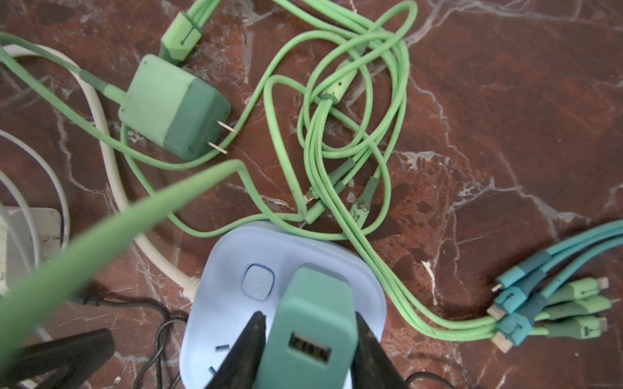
Does the TCP fall short of the loose green charger at pixel [175, 108] after 2 inches along its heading? Return a boolean.
True
Under 2 inches from my fingertips to the teal plug at pixel [313, 333]? Return a boolean.
True
Should the TCP slide left or right to align with the loose green charger at pixel [175, 108]?
Left.
